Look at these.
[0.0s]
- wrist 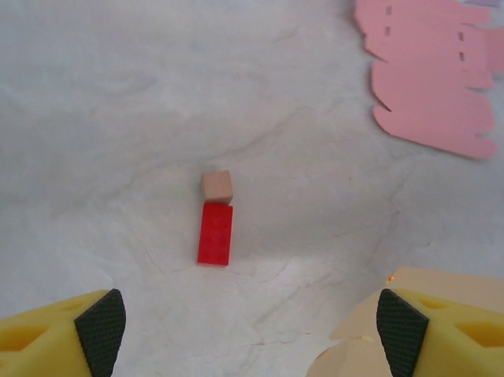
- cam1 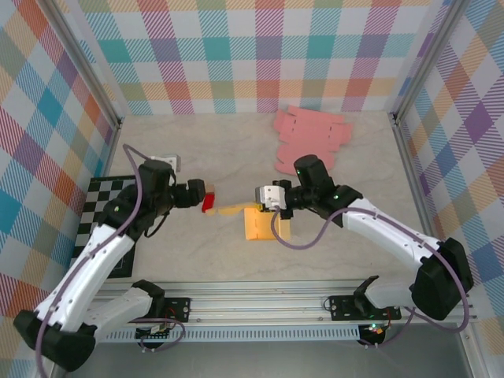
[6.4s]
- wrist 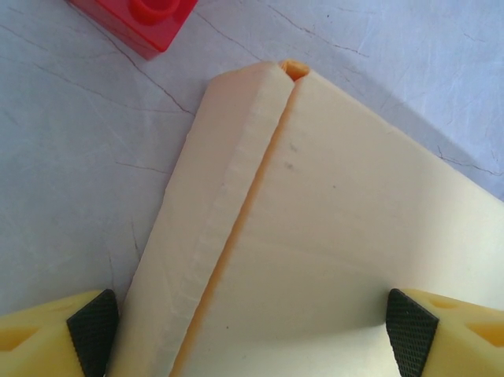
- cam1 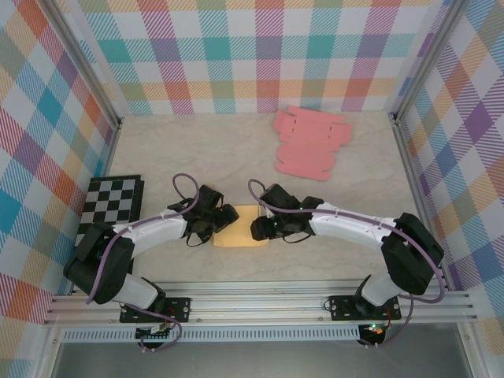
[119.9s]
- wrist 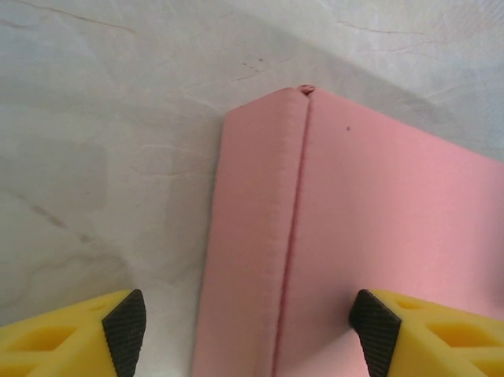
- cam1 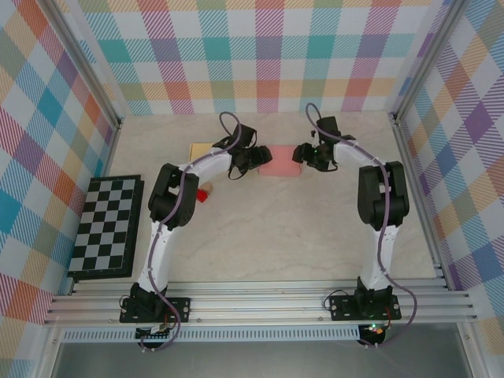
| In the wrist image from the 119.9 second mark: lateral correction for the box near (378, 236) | 4.1 centimeters to the right |
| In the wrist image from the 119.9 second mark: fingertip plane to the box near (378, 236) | 1.3 centimeters |
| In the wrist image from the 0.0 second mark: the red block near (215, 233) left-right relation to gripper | left |
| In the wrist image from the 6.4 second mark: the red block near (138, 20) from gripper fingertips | 7.9 centimeters |
